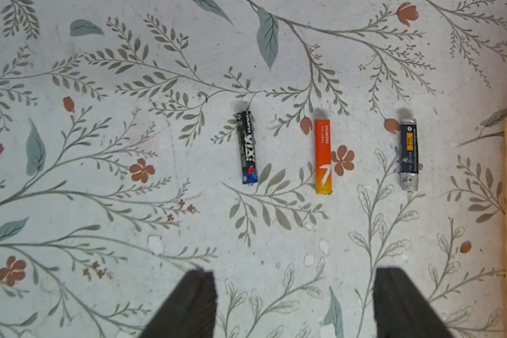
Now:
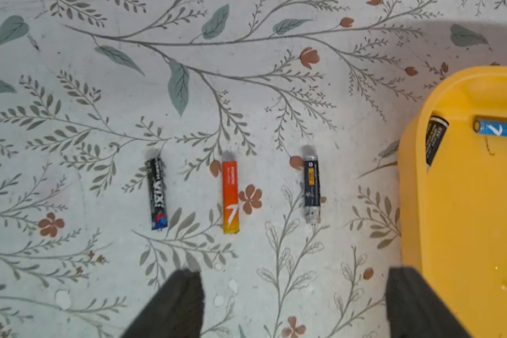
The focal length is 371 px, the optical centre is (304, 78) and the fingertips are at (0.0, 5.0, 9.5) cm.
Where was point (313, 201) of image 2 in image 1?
[411, 167]
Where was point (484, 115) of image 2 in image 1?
out of view
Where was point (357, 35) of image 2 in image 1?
out of view
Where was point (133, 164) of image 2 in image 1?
[222, 115]
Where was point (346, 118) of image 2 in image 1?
[446, 82]
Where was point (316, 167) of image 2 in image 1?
[415, 132]
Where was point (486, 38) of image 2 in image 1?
out of view
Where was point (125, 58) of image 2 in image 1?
[212, 4]
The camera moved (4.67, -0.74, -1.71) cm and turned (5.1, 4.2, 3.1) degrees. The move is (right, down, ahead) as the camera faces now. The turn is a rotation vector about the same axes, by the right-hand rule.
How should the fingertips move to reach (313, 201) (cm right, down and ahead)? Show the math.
In image 1: (411, 167)
Lens distortion: small
With the camera's turn undone = (411, 167) rotated by (-5.1, -4.2, -3.1) degrees = (390, 195)
Disparity in x = 390 − 313 = 77 px
Pixels from centre = 390 − 304 = 86 px
Depth = (focal length × move right − pixels from centre × move ahead) / disparity = (371 × 4.67 − 86 × (-1.71)) / 77 = (1732.57 − (-147.06)) / 77 = 1879.63 / 77 = 24.4 cm
Right of the camera ≈ 0.6 cm
Down from the camera ≈ 7.6 cm
From the fingertips = (right, down, depth) − fingertips = (0.6, 7.6, 24.4) − (0.0, 5.0, 9.5) = (0.6, 2.6, 14.9) cm
Is that point where the fingertips would close? no
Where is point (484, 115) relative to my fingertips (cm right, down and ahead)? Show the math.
In image 1: out of view, so can't triangulate
Depth by eye ≈ 27.3 cm
Right of the camera = (x − centre x) × depth / focal length = (484 − 304) × 27.3 / 371 = 13.2 cm
Down from the camera = (y − centre y) × depth / focal length = (115 − 78) × 27.3 / 371 = 2.7 cm
From the fingertips = (right, down, depth) − fingertips = (13.2, 2.7, 27.3) − (0.0, 5.0, 9.5) = (13.2, -2.3, 17.8) cm
Is that point where the fingertips would close? no
